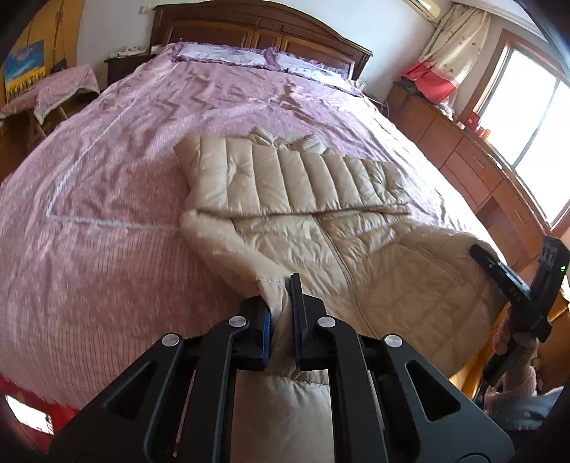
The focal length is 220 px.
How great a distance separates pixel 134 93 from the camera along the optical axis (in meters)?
0.56

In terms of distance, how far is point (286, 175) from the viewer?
346 mm

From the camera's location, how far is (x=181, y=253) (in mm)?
247

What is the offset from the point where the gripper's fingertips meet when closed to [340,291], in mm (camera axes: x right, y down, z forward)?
(75, 46, 130)

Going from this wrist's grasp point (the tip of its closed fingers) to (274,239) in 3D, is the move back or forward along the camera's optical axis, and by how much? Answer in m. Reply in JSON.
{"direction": "forward", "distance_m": 0.156}

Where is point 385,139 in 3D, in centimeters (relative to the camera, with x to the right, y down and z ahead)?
(49.6, -42.6, 89.3)

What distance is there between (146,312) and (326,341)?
7.92 inches

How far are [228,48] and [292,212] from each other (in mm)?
1670

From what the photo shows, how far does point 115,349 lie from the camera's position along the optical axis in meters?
0.15

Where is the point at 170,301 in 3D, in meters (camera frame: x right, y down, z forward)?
(-0.121, 0.081, 0.205)

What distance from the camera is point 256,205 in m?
0.29

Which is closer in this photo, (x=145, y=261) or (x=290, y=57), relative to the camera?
(x=145, y=261)

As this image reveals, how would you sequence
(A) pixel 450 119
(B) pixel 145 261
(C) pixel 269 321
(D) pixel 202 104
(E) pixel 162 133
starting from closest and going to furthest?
(C) pixel 269 321, (B) pixel 145 261, (E) pixel 162 133, (D) pixel 202 104, (A) pixel 450 119

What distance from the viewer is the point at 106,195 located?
26.2 cm

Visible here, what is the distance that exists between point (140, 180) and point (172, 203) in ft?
0.29

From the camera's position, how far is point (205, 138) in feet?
1.04

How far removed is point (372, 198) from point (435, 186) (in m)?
0.57

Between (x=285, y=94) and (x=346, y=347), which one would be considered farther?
(x=285, y=94)

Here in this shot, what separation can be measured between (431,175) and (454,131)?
1.14 metres

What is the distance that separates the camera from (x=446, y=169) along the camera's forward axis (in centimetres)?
142.4

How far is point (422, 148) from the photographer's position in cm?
163.2

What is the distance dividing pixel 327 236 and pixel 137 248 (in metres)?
0.26

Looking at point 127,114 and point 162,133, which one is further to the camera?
point 127,114

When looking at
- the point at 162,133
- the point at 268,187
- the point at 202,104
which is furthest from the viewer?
the point at 202,104

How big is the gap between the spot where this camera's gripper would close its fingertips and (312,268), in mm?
147

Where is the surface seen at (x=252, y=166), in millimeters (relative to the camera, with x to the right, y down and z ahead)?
(-46, -95, 326)

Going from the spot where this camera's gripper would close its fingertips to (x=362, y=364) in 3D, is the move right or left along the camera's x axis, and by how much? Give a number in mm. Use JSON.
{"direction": "right", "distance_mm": 25}
